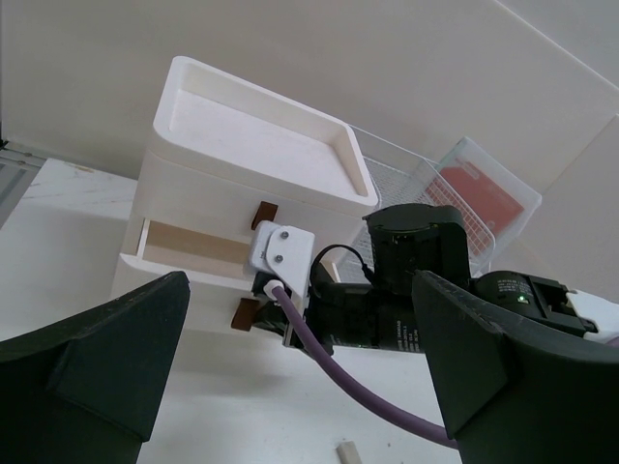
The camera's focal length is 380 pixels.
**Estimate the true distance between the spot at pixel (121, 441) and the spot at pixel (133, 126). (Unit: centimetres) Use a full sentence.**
The direct distance between the spot at pixel (121, 441) and the spot at pixel (133, 126) works out to 69.8 centimeters.

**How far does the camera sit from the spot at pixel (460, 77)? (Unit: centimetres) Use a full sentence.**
The spot at pixel (460, 77) lies at roughly 74.6 centimeters from the camera.

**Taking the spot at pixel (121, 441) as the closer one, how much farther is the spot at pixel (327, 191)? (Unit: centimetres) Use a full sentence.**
The front-to-back separation from the spot at pixel (121, 441) back to the spot at pixel (327, 191) is 33.3 centimeters.

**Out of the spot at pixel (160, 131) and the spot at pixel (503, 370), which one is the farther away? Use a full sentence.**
As for the spot at pixel (160, 131) and the spot at pixel (503, 370), the farther away is the spot at pixel (160, 131).

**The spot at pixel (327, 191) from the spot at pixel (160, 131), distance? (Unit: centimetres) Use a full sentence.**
Going straight from the spot at pixel (327, 191) to the spot at pixel (160, 131) covers 18.5 centimeters.

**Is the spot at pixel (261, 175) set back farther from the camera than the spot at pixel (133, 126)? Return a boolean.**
false

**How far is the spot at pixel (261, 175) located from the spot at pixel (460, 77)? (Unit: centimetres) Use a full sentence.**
As the crow flies, the spot at pixel (261, 175) to the spot at pixel (460, 77) is 55.5 centimeters.

